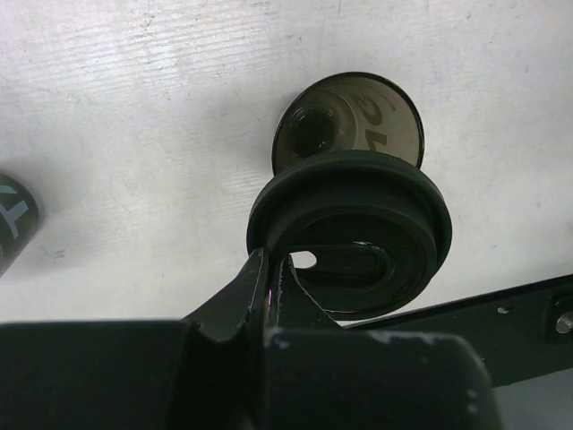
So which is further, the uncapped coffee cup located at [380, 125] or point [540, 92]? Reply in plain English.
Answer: That would be point [540, 92].
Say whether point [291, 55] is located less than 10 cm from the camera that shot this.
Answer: No
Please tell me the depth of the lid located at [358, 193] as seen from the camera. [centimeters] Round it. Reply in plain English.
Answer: 13 cm.
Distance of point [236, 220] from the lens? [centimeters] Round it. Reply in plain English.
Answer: It's about 30 cm away.
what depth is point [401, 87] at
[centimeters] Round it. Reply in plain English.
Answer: I'd estimate 28 cm.
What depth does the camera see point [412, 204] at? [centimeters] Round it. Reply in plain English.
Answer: Looks like 13 cm.
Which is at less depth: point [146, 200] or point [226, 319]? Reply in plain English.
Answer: Point [226, 319] is the nearer one.
